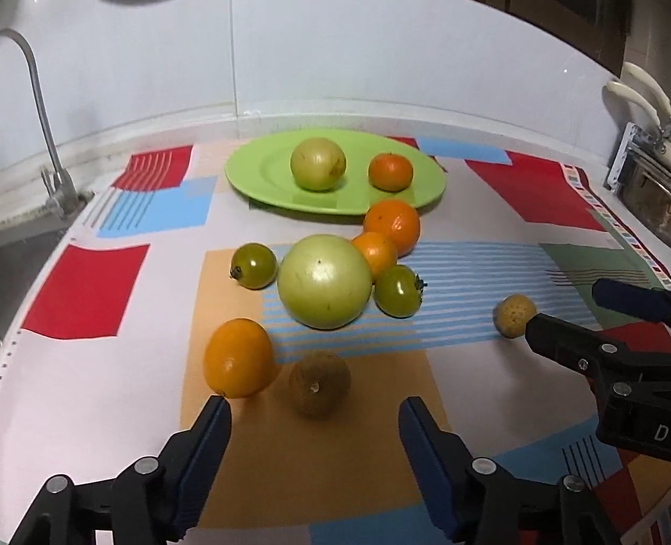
Estimate the distance between the camera and the tabletop near 362,479. [metres] Reply in plain English.
=> That's 0.118 m.
Of the two, the spot at pixel 153,244 and the green plate near 265,176, which one is farther back? Reply in plain English.
=> It's the green plate near 265,176.
quick check: the brown fruit near 320,383 or the spot at pixel 91,225 closer to cam? Reply in plain English.
=> The brown fruit near 320,383 is in front.
